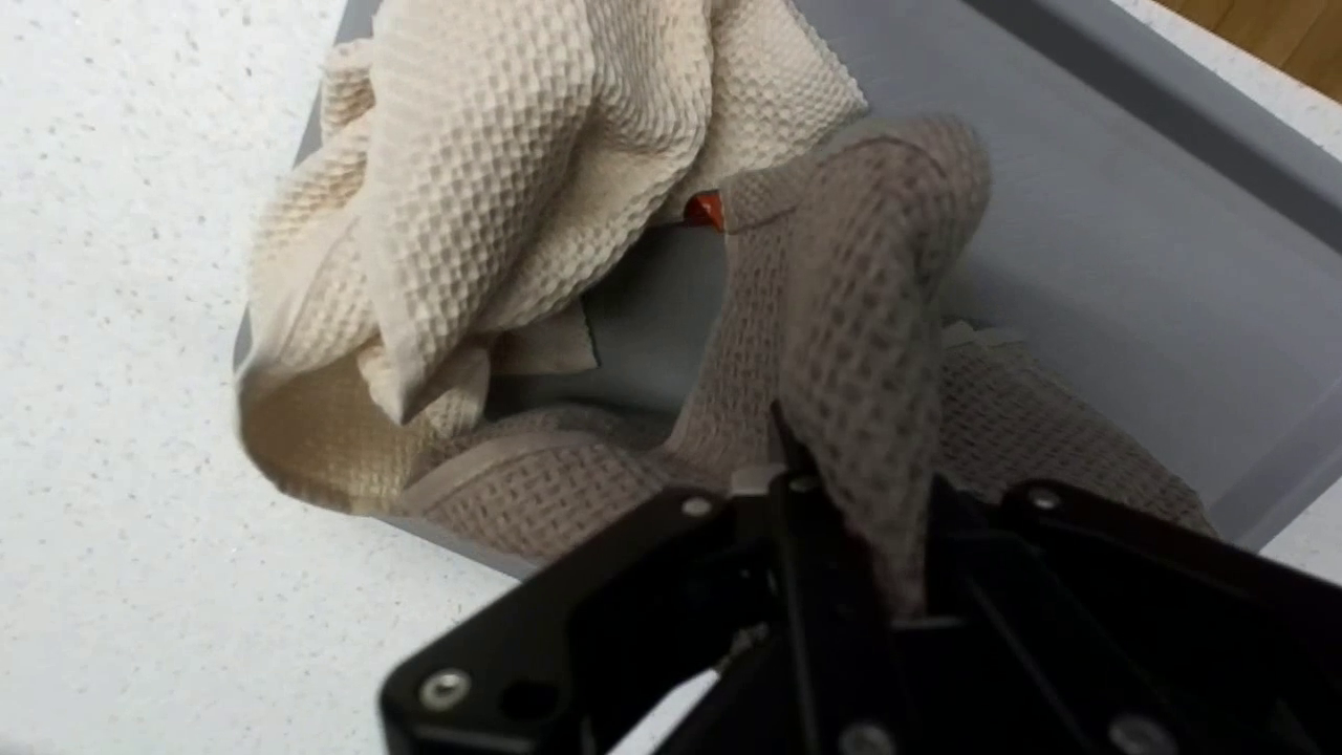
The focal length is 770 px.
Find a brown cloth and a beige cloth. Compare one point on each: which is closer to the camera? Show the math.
Brown cloth: pixel (850, 333), depth ≈ 12.7 cm
Beige cloth: pixel (533, 119), depth ≈ 20.9 cm
Compare the depths: 12.7 < 20.9
Closer: brown cloth
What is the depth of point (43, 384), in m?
0.325
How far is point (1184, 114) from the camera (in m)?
0.258
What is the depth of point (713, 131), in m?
0.255
